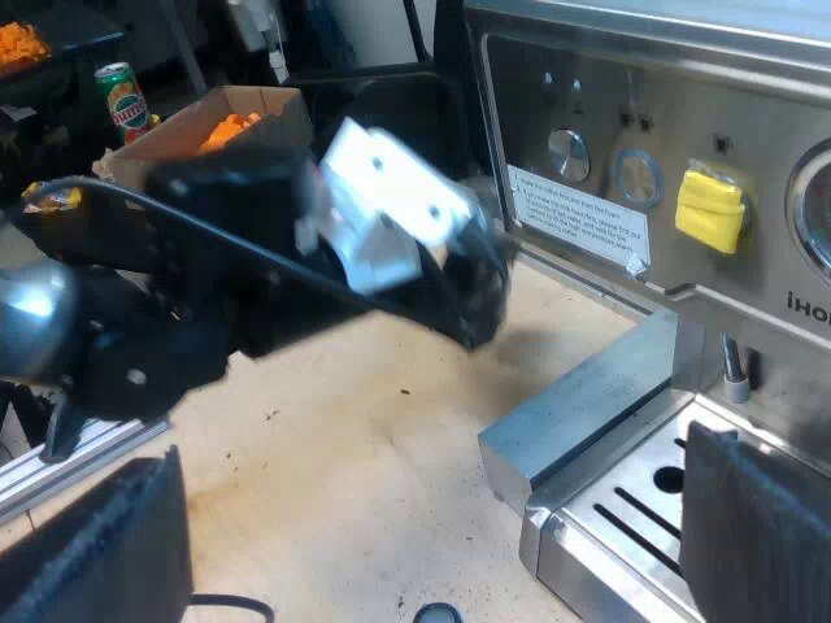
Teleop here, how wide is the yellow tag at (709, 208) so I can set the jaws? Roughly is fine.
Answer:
2 centimeters wide.
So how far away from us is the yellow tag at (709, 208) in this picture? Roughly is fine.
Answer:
I'd say 23 centimeters.
